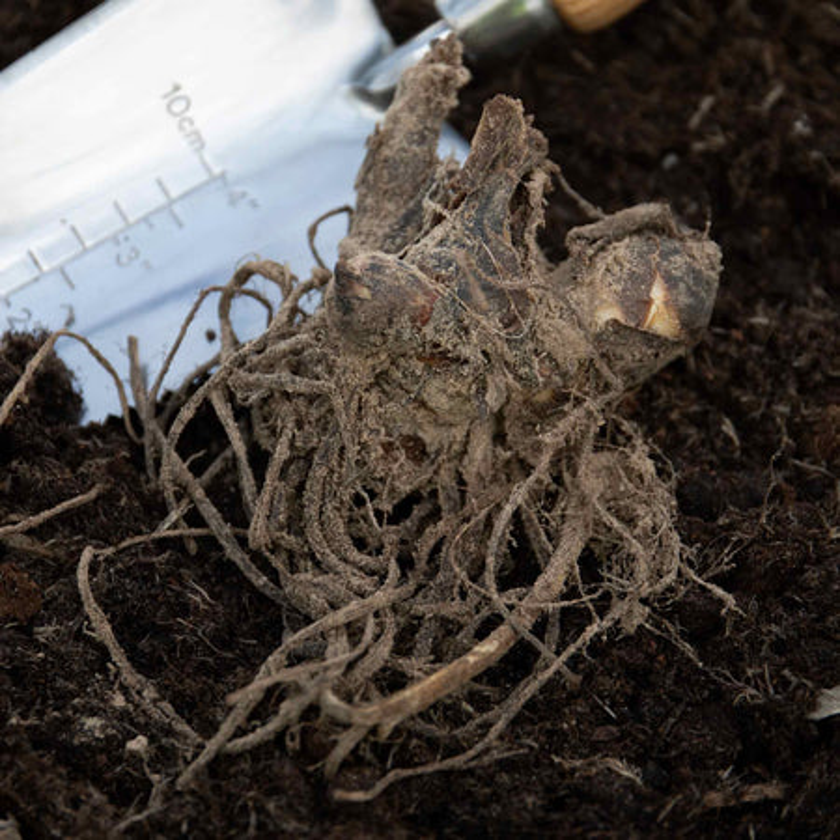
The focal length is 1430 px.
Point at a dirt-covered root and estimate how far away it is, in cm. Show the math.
Location: (439, 445)
Edges: (327, 770), (540, 137)
Span in pixels = sqrt((540 - 327)^2 + (770 - 137)^2) = 668 px
Real span ≈ 13.2 cm
Distance from the camera = focal length * real span / span in pixels = 1430 * 13.2 / 668 = 28.3 cm
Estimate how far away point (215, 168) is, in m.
0.349
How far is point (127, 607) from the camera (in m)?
0.276
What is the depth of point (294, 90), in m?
0.359
